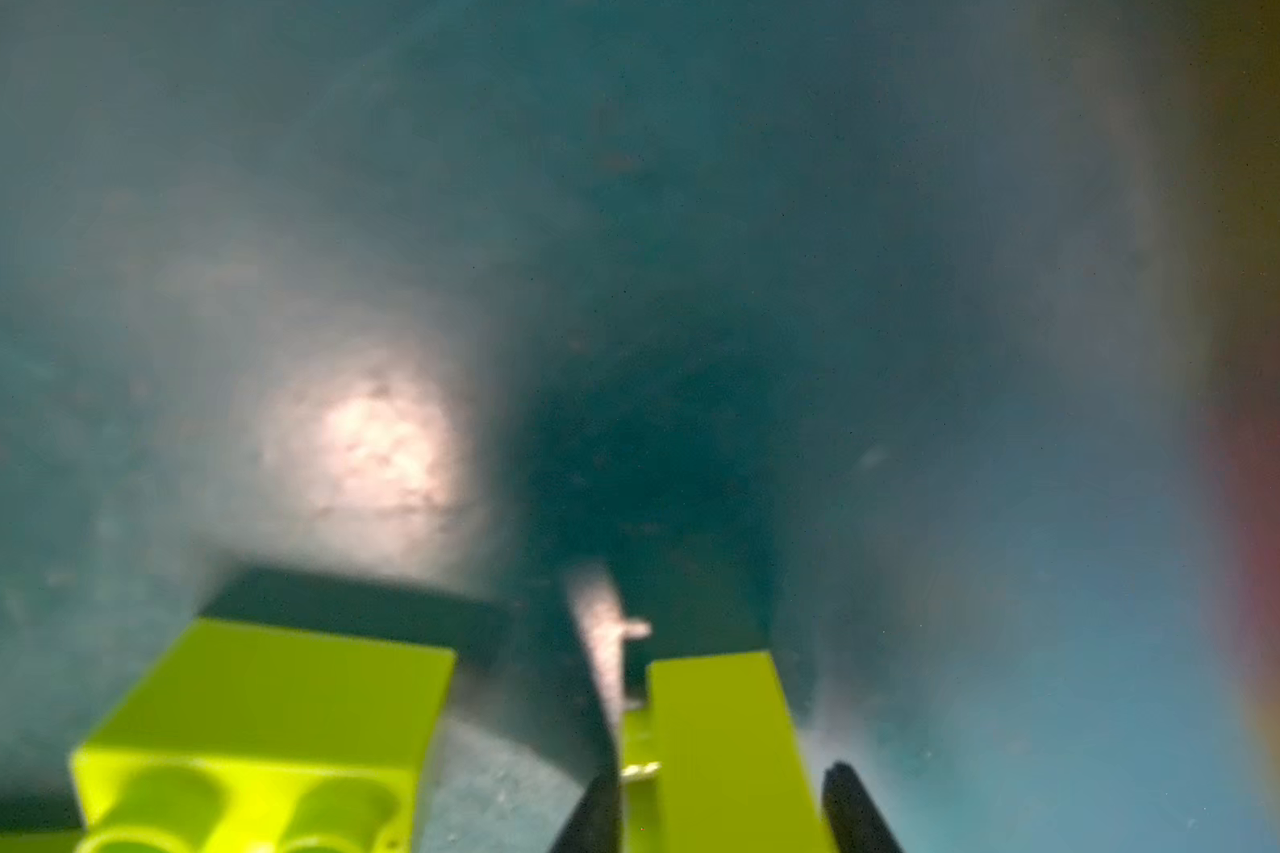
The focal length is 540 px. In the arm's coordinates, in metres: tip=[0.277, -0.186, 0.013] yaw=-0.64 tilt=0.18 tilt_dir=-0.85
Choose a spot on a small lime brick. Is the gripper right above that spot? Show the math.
Small lime brick: pixel (727, 759)
Spot straight below the gripper: (702, 753)
Gap right in the image ≈ 0.001 m
Gap up in the image ≈ 0.024 m
Image right, in the arm's axes = (cos(yaw), sin(yaw)) = (cos(-0.64), sin(-0.64)) = (0.802, -0.597)
Image up, in the arm's axes = (-sin(yaw), cos(yaw)) = (0.597, 0.802)
Move = gap right × image right + gap up × image up = 0.001 × (0.802, -0.597) + 0.024 × (0.597, 0.802) = (0.015, 0.019) m
Target = tip + move = (0.277, -0.186) + (0.015, 0.019) = (0.292, -0.167) m
Length of the move = √(0.015² + 0.019²) = 0.024 m
Lined up (within 0.02 m)? 0.024 ≥ 0.02, so no
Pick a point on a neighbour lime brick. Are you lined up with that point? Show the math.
Neighbour lime brick: pixel (256, 751)
Spot straight below the gripper: (702, 753)
Gap right in the image ≈ -0.052 m
Gap up in the image ≈ 0.038 m
Image right, in the arm's axes = (cos(yaw), sin(yaw)) = (cos(-0.64), sin(-0.64)) = (0.802, -0.597)
Image up, in the arm's axes = (-sin(yaw), cos(yaw)) = (0.597, 0.802)
Move = gap right × image right + gap up × image up = -0.052 × (0.802, -0.597) + 0.038 × (0.597, 0.802) = (-0.019, 0.062) m
Target = tip + move = (0.277, -0.186) + (-0.019, 0.062) = (0.258, -0.124) m
Length of the move = √((-0.019)² + 0.062²) = 0.065 m
Lined up (within 0.02 m)? 0.065 ≥ 0.02, so no
